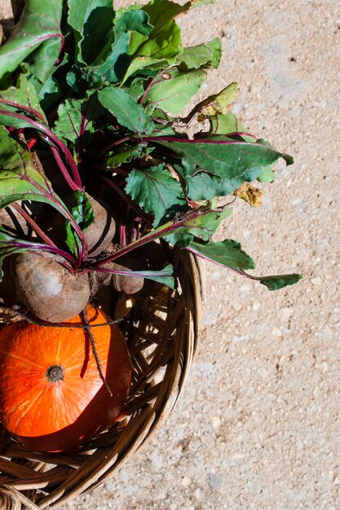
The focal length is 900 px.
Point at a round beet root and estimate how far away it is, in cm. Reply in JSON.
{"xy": [50, 287], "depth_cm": 95.7}
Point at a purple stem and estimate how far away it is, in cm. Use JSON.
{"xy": [150, 237], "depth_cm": 95.9}
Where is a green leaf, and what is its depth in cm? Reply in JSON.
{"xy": [219, 163], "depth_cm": 94.7}
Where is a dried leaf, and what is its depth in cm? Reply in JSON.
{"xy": [218, 102], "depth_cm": 101.7}
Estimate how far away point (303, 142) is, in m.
1.314
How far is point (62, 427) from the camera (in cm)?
102.8
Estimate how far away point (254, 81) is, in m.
1.307
